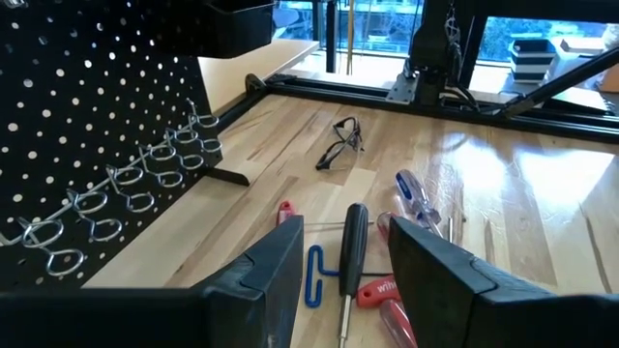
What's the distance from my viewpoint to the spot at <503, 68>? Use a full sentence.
The distance from the camera to the spot at <503, 68> is 2.915m.
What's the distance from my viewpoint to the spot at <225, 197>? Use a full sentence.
The distance from the camera to the spot at <225, 197> is 0.452m.
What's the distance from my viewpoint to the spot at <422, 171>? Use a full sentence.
The distance from the camera to the spot at <422, 171> is 0.494m.
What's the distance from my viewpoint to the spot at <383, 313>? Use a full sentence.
The distance from the camera to the spot at <383, 313> is 0.300m.
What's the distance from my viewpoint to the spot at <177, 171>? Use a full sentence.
The distance from the camera to the spot at <177, 171> is 0.361m.
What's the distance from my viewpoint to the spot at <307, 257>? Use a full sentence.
The distance from the camera to the spot at <307, 257> is 0.365m.
